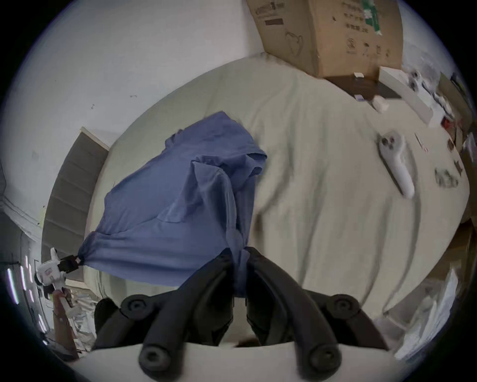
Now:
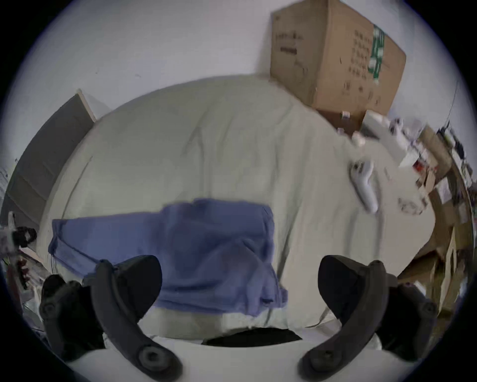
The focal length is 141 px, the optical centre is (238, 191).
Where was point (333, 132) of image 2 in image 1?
[351, 101]
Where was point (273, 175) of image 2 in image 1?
[290, 175]
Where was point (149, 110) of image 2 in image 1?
[154, 126]
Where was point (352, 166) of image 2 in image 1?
[380, 140]
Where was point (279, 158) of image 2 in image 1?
[294, 151]
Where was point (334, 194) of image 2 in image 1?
[363, 184]
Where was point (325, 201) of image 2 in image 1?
[353, 196]
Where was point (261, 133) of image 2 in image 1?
[269, 124]
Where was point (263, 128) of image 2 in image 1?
[270, 117]
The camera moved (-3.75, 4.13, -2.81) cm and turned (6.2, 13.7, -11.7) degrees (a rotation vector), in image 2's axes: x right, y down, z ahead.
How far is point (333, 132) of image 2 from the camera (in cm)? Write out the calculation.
Same point in image 1: (351, 101)
Lens distortion: too large to triangulate
Depth by eye ≈ 35.8 cm
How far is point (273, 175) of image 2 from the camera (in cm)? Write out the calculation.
Same point in image 1: (290, 175)
Lens distortion: small
Without the rotation = (290, 175) rotated by (-6.2, -13.7, 11.7) degrees = (255, 198)
Shift in y = 198 - 175 = 23 px
Pixels from centre = 198 - 191 = 7 px
Depth = (focal length × move down - pixels from centre × move ahead) / shift = (141 × 4.13 - 7 × (-2.81)) / 23 = (582.33 - (-19.67)) / 23 = 602 / 23 = 26.2 cm
